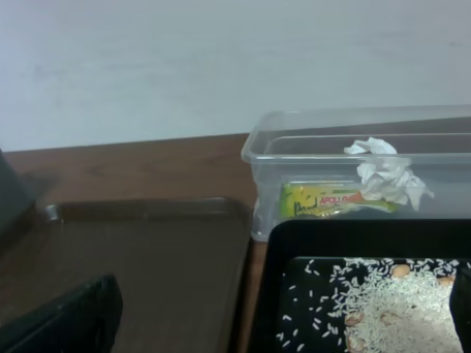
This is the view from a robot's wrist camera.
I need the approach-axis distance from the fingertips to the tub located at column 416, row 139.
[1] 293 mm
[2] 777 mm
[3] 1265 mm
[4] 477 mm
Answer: [1] 293 mm
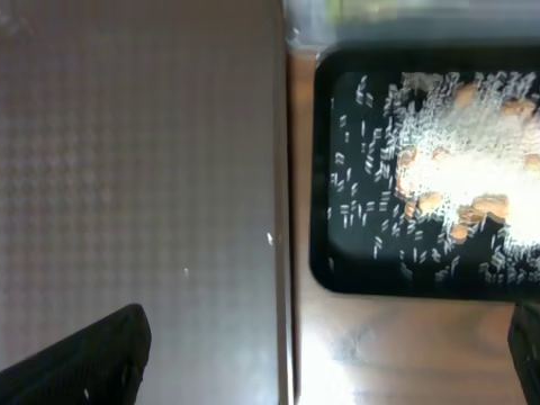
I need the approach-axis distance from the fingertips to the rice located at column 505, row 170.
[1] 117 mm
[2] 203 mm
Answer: [2] 203 mm
